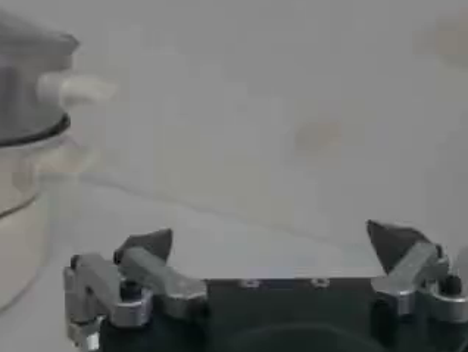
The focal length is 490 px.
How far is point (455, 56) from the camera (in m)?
0.61
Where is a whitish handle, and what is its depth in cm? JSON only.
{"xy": [68, 90], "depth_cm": 34.1}
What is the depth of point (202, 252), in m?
0.55
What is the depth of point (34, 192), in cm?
37.4
